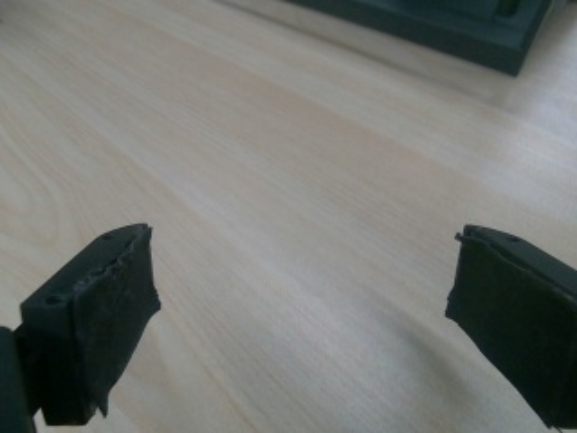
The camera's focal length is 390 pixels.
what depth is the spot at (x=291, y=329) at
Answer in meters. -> The camera is 0.123 m from the spot at (x=291, y=329).
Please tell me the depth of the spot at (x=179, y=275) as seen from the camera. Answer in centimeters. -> It's roughly 13.7 cm from the lens.
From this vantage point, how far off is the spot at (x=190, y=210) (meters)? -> 0.154 m or so.
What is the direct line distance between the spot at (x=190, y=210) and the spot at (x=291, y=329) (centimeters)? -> Straight line: 6.3 cm.
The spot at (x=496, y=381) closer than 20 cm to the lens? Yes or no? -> Yes.
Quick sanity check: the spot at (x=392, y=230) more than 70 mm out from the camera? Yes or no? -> Yes.
